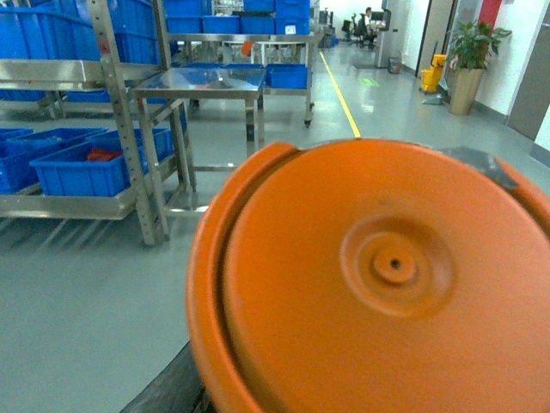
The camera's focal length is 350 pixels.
(1) Please tell me the depth of the orange cap located at [378, 285] as seen from the camera. Answer in cm. Reply in plain English.
Solution: Estimated at 7.1 cm.
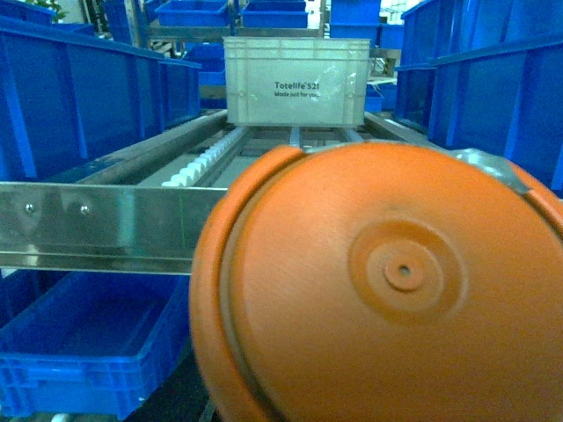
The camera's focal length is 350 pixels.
(2) Please tell me the depth of the surface at [52, 368] as seen from the camera. Answer in cm. Reply in plain English.
Solution: Estimated at 63.9 cm.
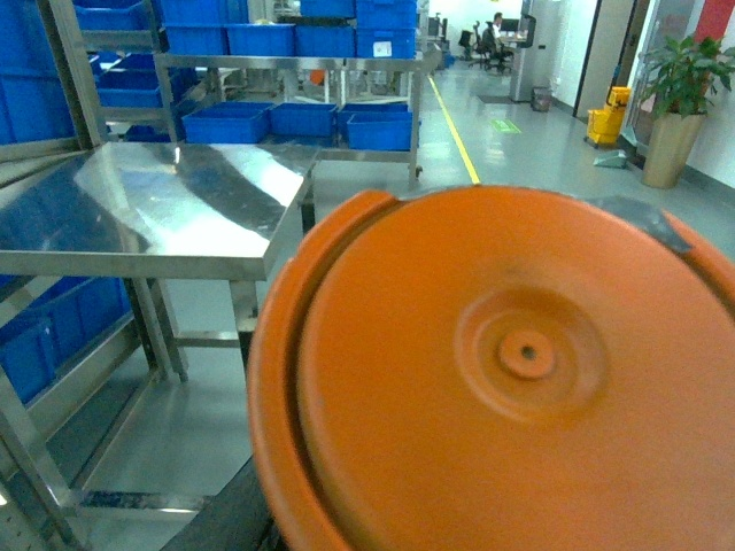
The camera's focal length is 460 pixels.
(3) Please tell me the depth of the orange disc located at [505, 380] as seen from the camera. Answer in cm. Reply in plain English.
Solution: Estimated at 7.3 cm.
